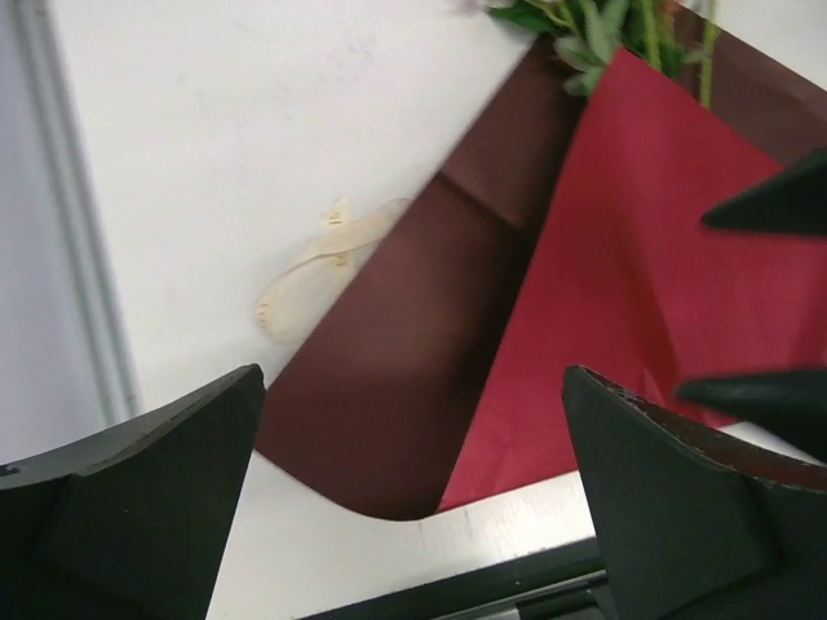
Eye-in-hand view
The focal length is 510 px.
sideways move to the red paper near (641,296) (cm) = 17.6 right
